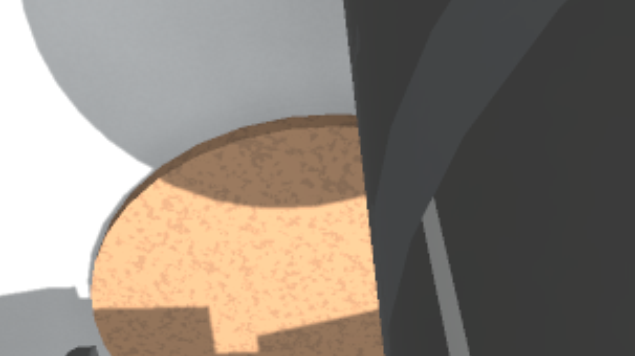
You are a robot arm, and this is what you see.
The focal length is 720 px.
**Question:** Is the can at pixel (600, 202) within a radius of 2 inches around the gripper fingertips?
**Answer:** nope

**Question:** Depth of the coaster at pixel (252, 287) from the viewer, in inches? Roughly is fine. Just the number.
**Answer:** 6

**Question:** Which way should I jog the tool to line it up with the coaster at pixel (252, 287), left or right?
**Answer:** left

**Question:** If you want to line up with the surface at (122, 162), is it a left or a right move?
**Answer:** left

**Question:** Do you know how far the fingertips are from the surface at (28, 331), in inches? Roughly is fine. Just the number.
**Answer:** 3

